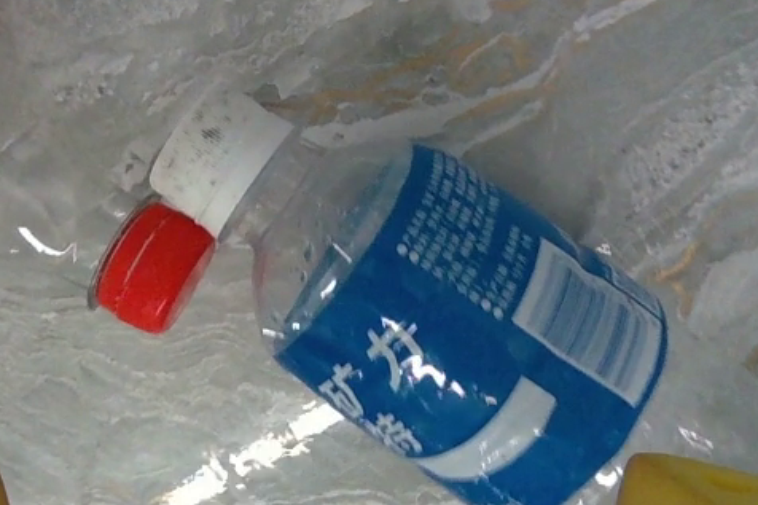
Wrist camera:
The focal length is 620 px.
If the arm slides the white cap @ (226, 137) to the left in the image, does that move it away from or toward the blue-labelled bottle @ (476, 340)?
Away from.
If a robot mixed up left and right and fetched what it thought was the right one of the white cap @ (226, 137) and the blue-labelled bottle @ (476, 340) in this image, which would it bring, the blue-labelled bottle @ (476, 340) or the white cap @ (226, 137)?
The white cap.
